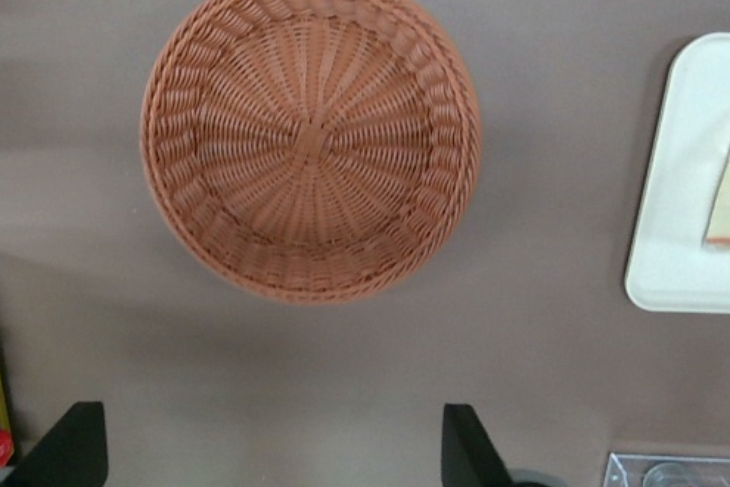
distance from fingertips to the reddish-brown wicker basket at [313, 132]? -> Approximately 15.5 inches
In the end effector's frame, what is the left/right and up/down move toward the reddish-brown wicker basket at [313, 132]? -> Right 0.3 inches, up 3.1 inches
